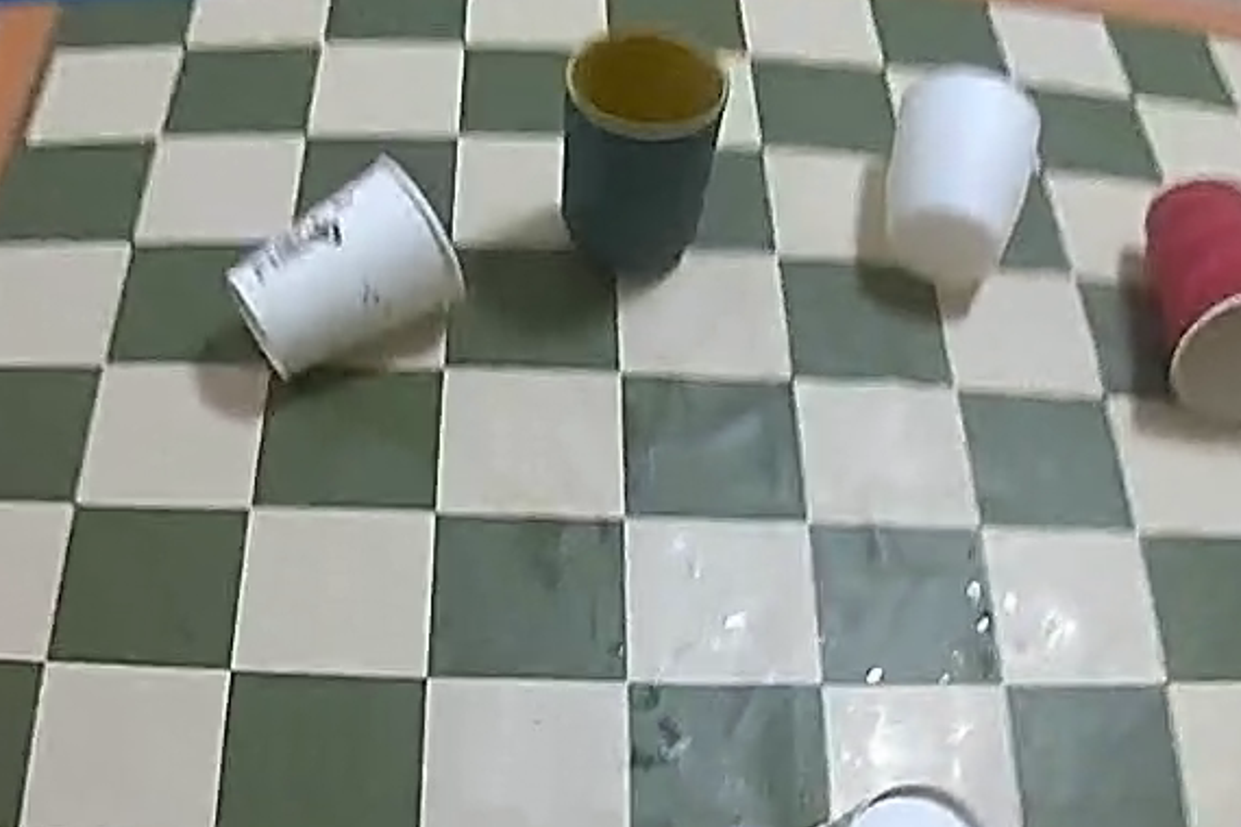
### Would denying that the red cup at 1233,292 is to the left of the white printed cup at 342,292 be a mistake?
no

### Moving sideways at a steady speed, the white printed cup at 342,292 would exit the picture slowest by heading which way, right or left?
right

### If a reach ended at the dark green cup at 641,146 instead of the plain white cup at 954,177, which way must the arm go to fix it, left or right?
right

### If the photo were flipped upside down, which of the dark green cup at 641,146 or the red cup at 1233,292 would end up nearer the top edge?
the red cup

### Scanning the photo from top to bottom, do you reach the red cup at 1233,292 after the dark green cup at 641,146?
yes

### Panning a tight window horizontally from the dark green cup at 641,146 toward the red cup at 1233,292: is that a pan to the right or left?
right

